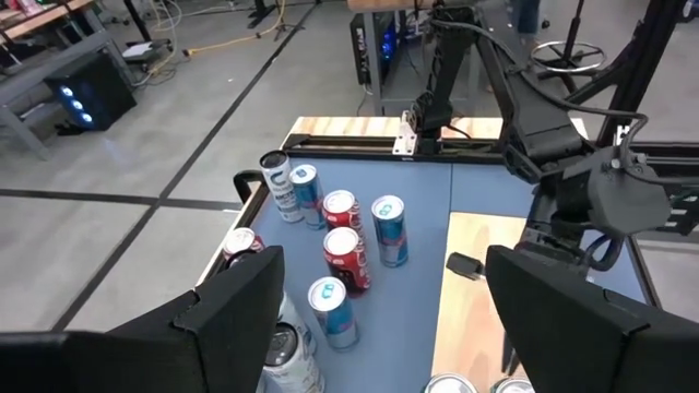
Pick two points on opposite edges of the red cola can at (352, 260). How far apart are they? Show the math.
True size ≈ 5.8 cm
Endpoints: (329, 265), (365, 258)
Size in the image = √((365 - 329)² + (265 - 258)²) = 37 px
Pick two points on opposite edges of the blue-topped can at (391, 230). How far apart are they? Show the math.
True size ≈ 4.9 cm
Endpoints: (376, 232), (405, 230)
Size in the image = √((405 - 376)² + (232 - 230)²) = 29 px
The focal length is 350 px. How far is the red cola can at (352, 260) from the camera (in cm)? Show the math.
Distance = focal length · true size / size in the image = 350 · 5.8 / 37 = 54.9 cm
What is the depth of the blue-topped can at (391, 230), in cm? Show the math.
Distance = focal length · true size / size in the image = 350 · 4.9 / 29 = 59.1 cm
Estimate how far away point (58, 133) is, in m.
3.121
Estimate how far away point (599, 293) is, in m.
0.072
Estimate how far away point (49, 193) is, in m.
2.488
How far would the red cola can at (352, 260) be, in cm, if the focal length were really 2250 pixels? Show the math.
Distance = focal length · true size / size in the image = 2250 · 5.8 / 37 = 352.7 cm
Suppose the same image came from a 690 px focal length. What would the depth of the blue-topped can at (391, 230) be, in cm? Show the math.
Distance = focal length · true size / size in the image = 690 · 4.9 / 29 = 116.6 cm
